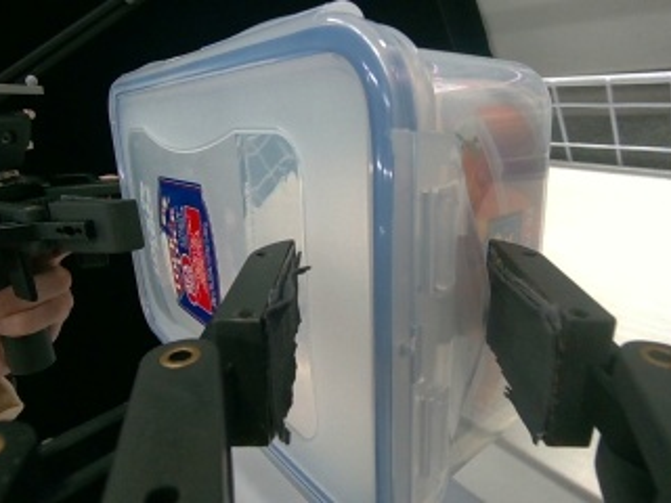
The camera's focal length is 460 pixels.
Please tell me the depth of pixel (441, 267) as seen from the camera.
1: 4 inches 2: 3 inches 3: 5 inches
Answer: 1: 4 inches
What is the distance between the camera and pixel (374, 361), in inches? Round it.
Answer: 4 inches
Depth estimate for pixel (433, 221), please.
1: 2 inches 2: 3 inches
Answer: 2: 3 inches
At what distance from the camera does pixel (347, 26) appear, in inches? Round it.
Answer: 3 inches
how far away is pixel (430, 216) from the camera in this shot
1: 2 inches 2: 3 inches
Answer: 2: 3 inches
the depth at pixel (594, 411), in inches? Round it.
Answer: 3 inches
